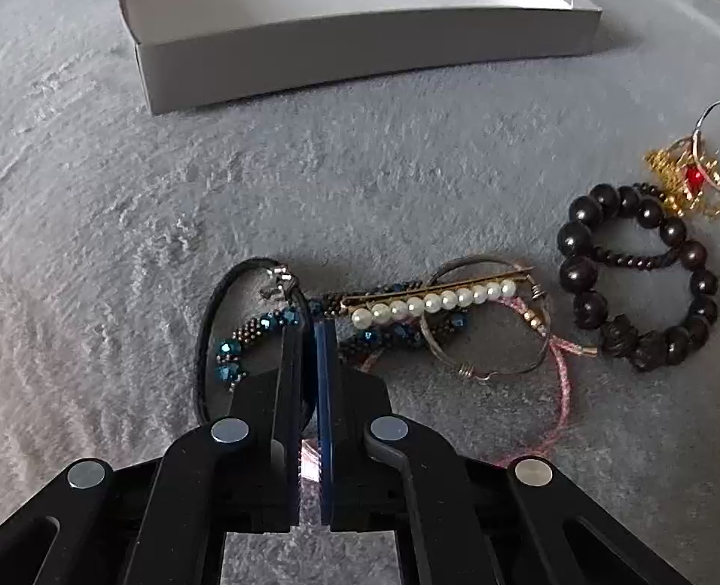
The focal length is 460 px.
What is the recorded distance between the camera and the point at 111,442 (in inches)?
4.44

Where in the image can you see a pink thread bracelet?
(564, 376)

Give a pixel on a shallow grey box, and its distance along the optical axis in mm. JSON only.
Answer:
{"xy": [357, 44], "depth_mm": 191}

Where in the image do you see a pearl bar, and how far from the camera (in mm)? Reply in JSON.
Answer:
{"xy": [436, 304], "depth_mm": 141}

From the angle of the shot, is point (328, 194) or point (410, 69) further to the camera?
point (410, 69)

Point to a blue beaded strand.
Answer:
(236, 350)

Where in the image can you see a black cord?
(208,323)

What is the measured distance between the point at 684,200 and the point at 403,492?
8.68 inches

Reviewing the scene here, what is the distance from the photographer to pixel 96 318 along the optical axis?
132 mm

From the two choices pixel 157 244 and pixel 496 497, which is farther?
pixel 157 244

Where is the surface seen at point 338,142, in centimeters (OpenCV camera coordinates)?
(-0.8, -6.2, 18.7)

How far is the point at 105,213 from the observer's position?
0.503ft

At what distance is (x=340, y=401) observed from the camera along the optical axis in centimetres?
9.0

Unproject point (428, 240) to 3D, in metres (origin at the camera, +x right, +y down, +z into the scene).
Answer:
(0.025, -0.019, 0.166)

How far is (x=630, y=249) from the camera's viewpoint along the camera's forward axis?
6.97 inches

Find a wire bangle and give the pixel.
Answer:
[492,331]

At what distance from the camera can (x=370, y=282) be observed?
15.4 cm

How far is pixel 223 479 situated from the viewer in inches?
2.85

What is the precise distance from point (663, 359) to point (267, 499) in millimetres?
144

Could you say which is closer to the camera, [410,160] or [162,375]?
[162,375]

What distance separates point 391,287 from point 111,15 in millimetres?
265

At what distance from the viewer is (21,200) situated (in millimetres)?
150

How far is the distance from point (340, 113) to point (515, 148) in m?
0.083
